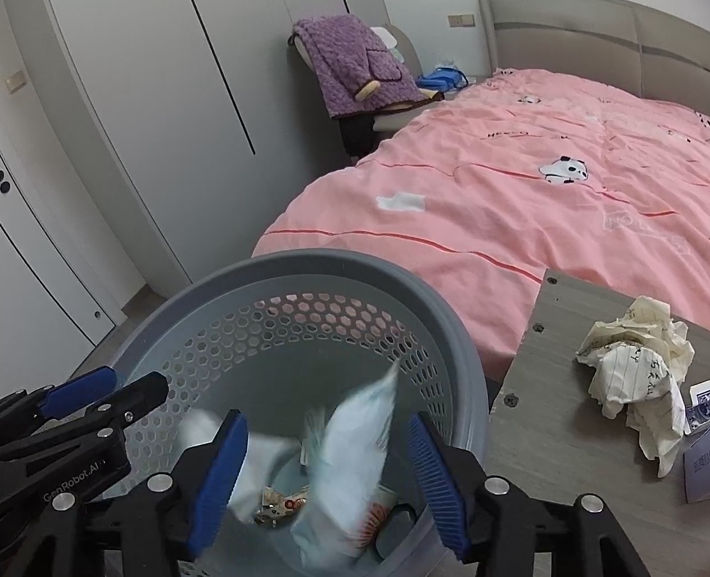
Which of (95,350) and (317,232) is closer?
(317,232)

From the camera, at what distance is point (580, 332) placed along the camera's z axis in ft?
0.61

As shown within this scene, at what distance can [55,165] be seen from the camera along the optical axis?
1.01 meters

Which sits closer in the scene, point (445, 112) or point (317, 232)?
point (317, 232)

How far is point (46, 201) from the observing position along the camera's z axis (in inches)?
40.00

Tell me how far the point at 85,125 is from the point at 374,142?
3.557ft

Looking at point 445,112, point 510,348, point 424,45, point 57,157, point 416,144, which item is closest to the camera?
point 510,348

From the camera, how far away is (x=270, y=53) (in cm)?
121.1

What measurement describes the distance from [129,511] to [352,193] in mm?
541

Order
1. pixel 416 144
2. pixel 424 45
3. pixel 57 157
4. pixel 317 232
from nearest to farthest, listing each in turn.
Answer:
pixel 317 232 → pixel 416 144 → pixel 57 157 → pixel 424 45

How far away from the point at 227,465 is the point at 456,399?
103mm

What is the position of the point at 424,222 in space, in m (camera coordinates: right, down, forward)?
(0.089, -0.085, 0.431)

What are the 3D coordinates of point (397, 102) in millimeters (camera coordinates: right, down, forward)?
(183, -771, 1269)

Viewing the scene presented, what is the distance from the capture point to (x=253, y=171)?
1.32 m

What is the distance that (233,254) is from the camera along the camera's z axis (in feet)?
4.42

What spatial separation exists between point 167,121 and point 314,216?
0.83 m

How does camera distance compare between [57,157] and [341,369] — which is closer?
[341,369]

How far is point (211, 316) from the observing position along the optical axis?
275 millimetres

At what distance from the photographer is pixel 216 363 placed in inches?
11.54

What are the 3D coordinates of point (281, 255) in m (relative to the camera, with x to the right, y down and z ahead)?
(-0.057, -0.026, 0.266)

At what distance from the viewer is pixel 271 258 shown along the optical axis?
0.876 ft

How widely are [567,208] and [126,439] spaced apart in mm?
572

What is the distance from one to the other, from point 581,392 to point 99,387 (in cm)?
28.6
